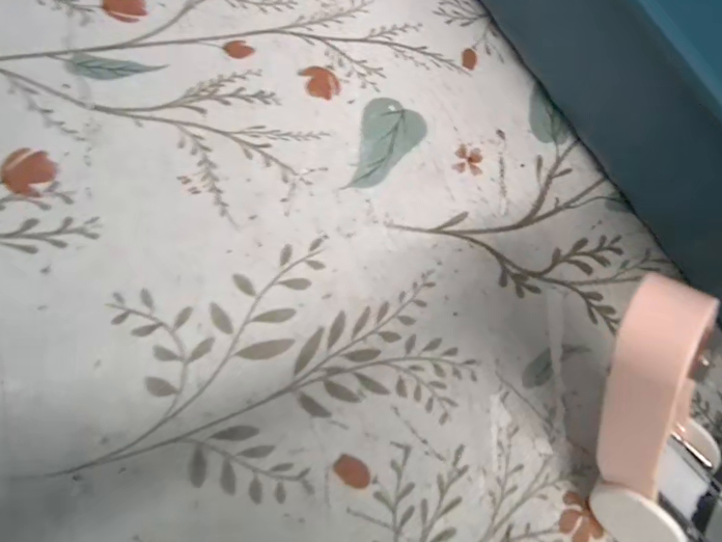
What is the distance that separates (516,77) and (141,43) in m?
0.12

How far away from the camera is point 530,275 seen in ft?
0.68

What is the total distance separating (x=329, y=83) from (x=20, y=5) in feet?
0.26

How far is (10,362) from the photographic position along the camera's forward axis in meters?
0.17

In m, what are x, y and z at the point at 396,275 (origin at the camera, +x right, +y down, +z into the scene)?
(0.011, 0.001, 0.197)

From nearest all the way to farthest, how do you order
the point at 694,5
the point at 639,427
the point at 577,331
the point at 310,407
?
1. the point at 639,427
2. the point at 310,407
3. the point at 577,331
4. the point at 694,5

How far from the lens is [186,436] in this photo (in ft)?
0.57

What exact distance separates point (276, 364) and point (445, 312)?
0.154 ft

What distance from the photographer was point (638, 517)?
16.9cm

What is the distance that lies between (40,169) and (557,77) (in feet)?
0.47

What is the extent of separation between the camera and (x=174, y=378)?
0.581 feet

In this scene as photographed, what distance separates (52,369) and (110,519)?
3.3cm

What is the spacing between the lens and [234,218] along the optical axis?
7.61 inches

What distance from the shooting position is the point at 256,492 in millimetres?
172

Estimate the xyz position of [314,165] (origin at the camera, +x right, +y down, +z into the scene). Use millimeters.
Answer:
(-11, -28, 203)

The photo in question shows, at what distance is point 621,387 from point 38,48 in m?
0.17

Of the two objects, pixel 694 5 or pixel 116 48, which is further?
pixel 694 5

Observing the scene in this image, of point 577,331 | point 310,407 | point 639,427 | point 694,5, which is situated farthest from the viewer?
point 694,5

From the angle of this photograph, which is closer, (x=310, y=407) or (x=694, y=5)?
(x=310, y=407)

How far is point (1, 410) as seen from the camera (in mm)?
168

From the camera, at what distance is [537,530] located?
180 mm

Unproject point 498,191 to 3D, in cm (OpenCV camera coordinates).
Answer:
(4.4, -2.3, 21.4)

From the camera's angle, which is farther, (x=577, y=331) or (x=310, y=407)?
(x=577, y=331)
